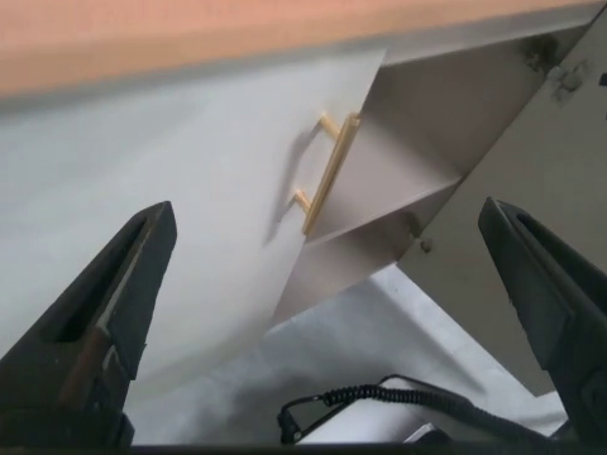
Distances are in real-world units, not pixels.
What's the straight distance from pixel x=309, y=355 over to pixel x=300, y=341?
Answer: 3 cm
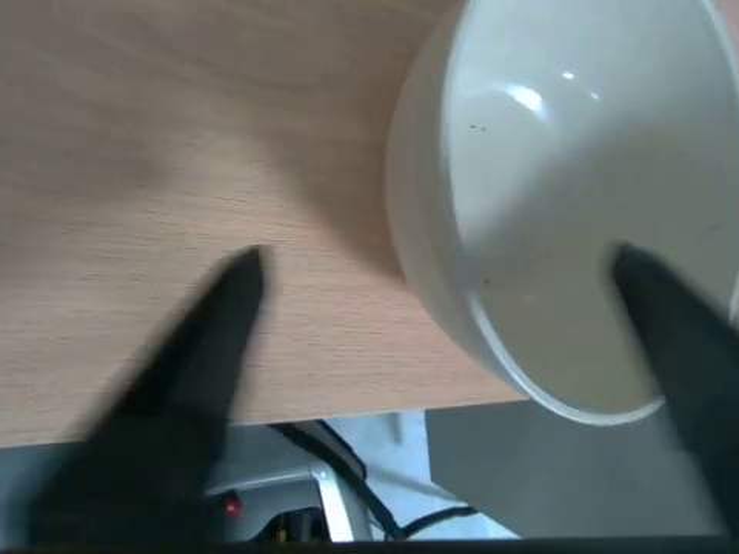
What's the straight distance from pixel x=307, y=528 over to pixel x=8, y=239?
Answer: 78 cm
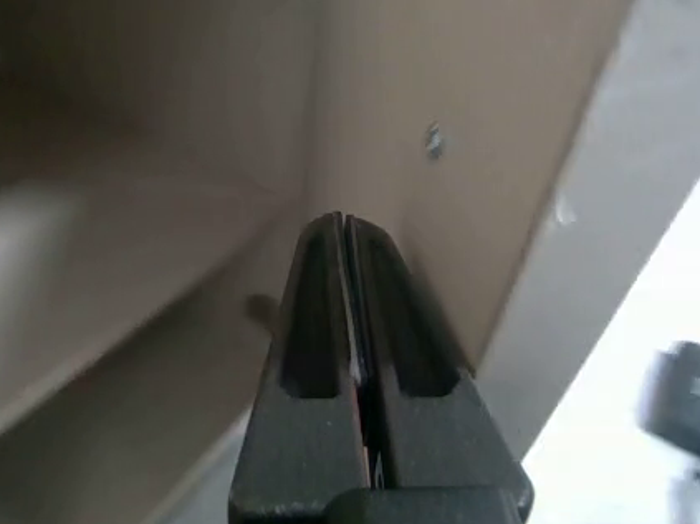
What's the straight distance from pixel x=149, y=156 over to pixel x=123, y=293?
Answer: 20 cm
